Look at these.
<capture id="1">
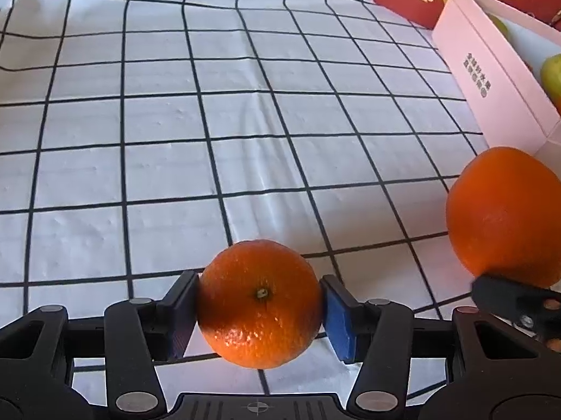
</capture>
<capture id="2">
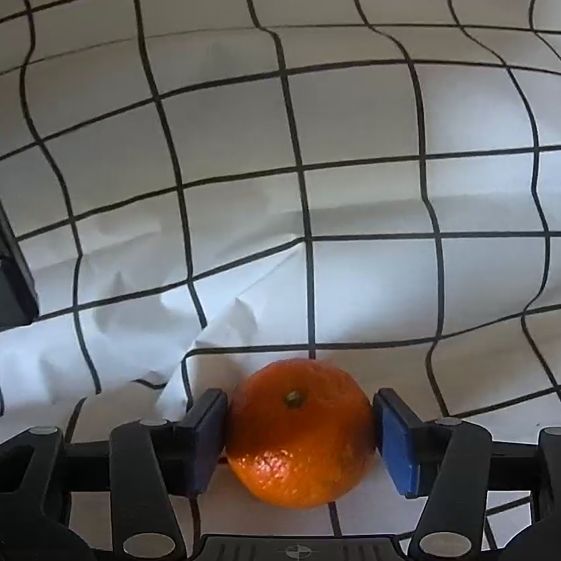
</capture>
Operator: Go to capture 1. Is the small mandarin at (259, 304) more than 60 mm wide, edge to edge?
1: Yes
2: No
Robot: 2
